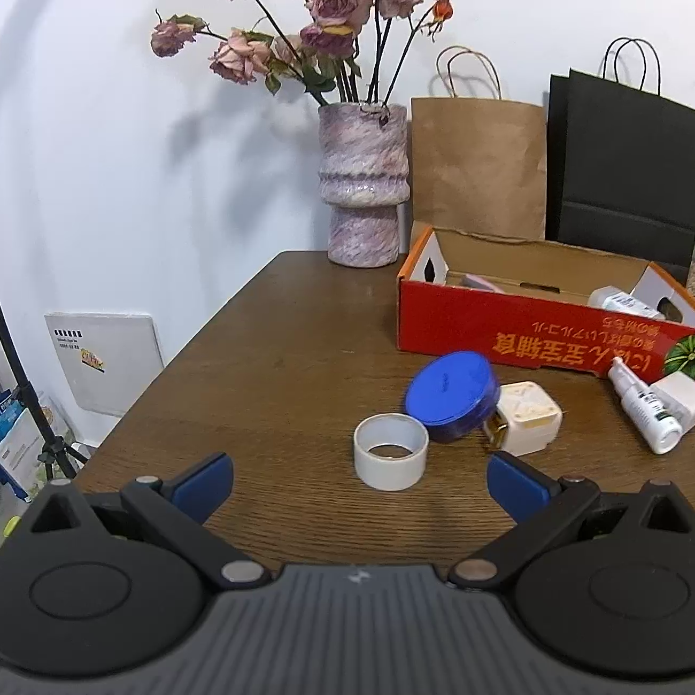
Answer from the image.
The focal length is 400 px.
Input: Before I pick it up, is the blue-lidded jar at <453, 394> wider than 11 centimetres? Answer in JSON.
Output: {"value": false}
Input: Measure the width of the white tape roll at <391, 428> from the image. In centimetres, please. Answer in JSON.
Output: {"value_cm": 4.1}
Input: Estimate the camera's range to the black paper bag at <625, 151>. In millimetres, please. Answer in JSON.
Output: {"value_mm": 409}
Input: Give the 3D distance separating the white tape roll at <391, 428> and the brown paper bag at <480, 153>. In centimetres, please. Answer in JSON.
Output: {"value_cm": 44.1}
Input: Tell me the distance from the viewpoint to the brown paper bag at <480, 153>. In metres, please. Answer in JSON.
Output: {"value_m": 0.495}
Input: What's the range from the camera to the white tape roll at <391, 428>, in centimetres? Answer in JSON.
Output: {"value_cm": 25.0}
